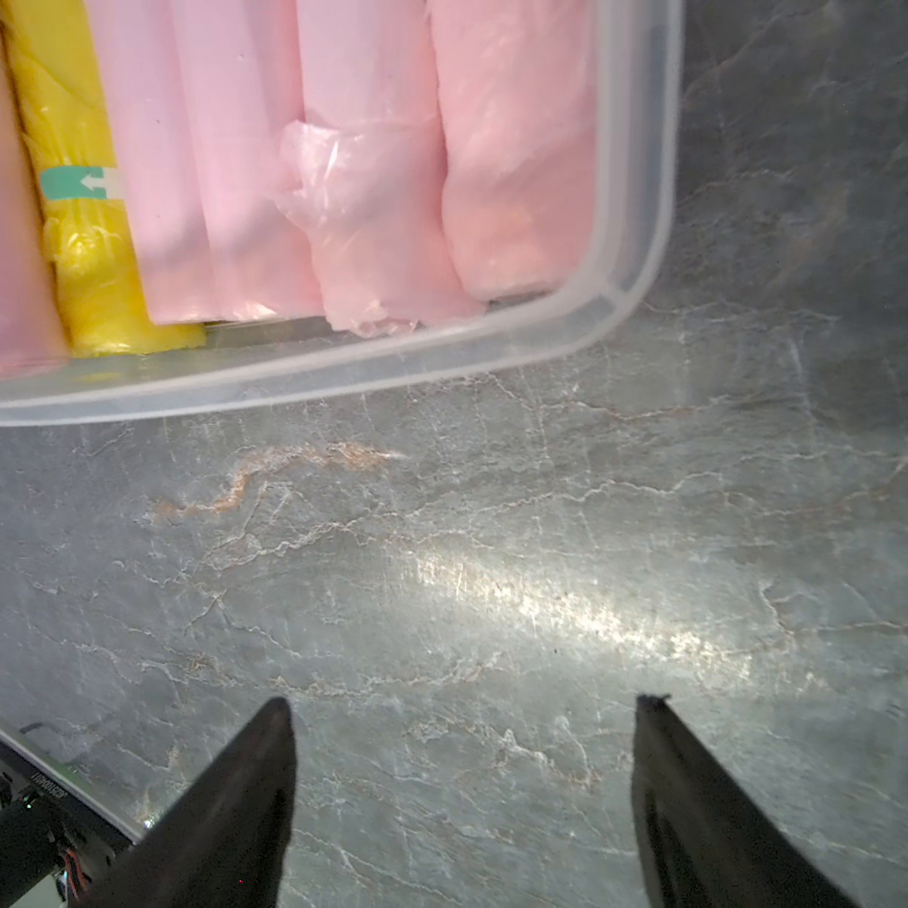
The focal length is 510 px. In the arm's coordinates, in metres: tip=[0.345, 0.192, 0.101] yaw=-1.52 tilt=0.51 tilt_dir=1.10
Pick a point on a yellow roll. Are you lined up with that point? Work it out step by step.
Yellow roll: pixel (48, 32)
Where the gripper would land: (573, 551)
Offset right in the image: about -0.172 m
Offset up in the image: about 0.157 m
Image right, in the arm's axes = (cos(yaw), sin(yaw)) = (cos(-1.52), sin(-1.52)) = (0.051, -0.999)
Image up, in the arm's axes = (-sin(yaw), cos(yaw)) = (0.999, 0.051)
Move = offset right * image right + offset up * image up = -0.172 * (0.051, -0.999) + 0.157 * (0.999, 0.051) = (0.148, 0.180) m
Goal = tip + move = (0.345, 0.192) + (0.148, 0.180) = (0.493, 0.372) m
Distance to move = sqrt(0.148^2 + 0.180^2) = 0.233 m
Lined up (within 0.02 m)? 0.233 >= 0.02, so no
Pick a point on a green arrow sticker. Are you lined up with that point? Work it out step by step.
Green arrow sticker: pixel (63, 181)
Where the gripper would land: (573, 551)
Offset right in the image: about -0.172 m
Offset up in the image: about 0.114 m
Image right, in the arm's axes = (cos(yaw), sin(yaw)) = (cos(-1.52), sin(-1.52)) = (0.051, -0.999)
Image up, in the arm's axes = (-sin(yaw), cos(yaw)) = (0.999, 0.051)
Move = offset right * image right + offset up * image up = -0.172 * (0.051, -0.999) + 0.114 * (0.999, 0.051) = (0.105, 0.178) m
Goal = tip + move = (0.345, 0.192) + (0.105, 0.178) = (0.450, 0.370) m
Distance to move = sqrt(0.105^2 + 0.178^2) = 0.207 m
Lined up (within 0.02 m)? 0.207 >= 0.02, so no
